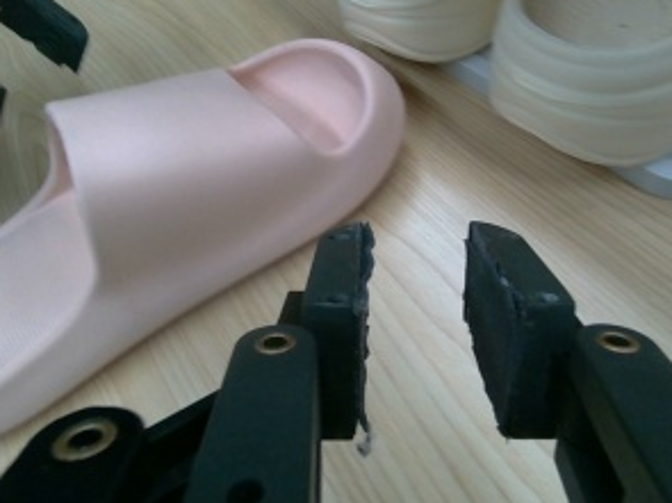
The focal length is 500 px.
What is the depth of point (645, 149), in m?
0.181
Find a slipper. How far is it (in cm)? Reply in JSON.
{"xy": [215, 162], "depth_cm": 18.6}
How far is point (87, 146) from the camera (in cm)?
16.6
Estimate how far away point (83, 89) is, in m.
0.323
